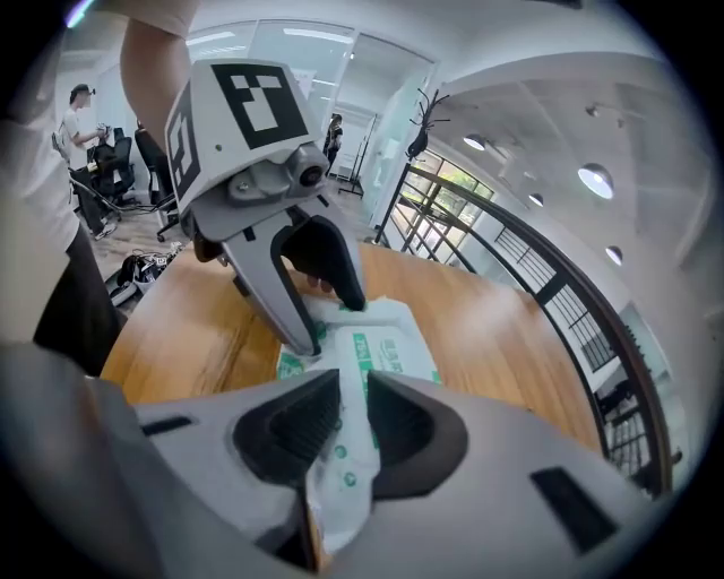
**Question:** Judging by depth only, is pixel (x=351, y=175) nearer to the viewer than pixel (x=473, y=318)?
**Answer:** no

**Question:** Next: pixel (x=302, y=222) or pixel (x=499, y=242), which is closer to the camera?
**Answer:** pixel (x=302, y=222)

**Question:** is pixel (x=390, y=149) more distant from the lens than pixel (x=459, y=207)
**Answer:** no

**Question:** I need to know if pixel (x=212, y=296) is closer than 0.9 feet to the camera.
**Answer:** yes

